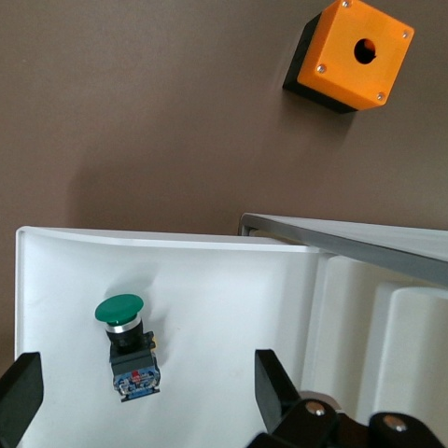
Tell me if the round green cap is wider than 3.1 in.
no
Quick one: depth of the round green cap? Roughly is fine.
11 in
